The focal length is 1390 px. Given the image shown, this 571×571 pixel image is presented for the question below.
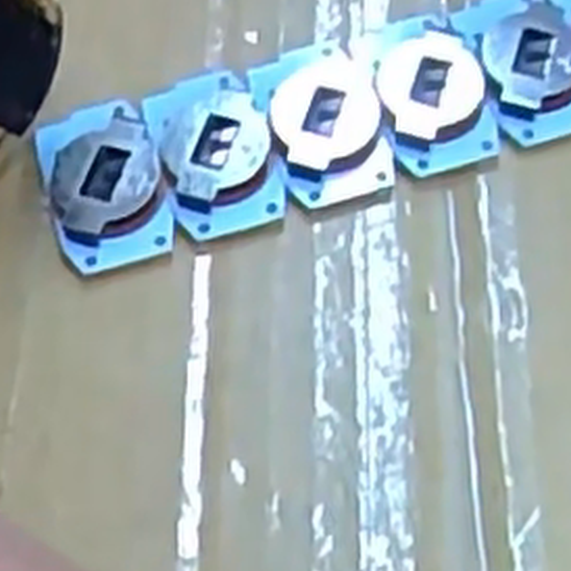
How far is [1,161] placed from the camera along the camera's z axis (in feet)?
0.72

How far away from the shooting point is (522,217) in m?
0.22

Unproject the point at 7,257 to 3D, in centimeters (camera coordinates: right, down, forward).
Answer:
(-4.3, -0.4, 21.6)

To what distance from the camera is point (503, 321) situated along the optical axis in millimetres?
211

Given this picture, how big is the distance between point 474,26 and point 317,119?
0.109 ft

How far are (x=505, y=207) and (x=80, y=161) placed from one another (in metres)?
0.07

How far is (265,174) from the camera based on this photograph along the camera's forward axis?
21.7 centimetres

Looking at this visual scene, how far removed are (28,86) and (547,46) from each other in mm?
85

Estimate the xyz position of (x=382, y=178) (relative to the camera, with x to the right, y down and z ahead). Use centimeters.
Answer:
(1.5, -1.7, 22.0)

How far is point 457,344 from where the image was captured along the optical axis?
0.21 meters

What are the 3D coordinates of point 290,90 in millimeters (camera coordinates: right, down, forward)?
(1, -32, 224)

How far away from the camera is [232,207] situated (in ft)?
0.71

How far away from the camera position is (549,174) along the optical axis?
223mm

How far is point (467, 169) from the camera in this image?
0.730 feet

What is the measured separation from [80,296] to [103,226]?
0.01 metres

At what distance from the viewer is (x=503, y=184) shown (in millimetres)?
222

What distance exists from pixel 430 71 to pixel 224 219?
42mm
